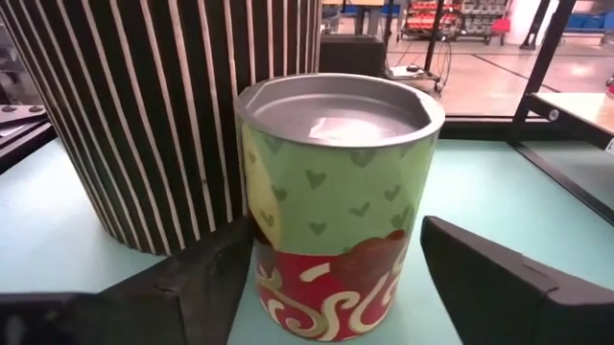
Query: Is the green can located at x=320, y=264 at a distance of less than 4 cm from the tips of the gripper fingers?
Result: yes
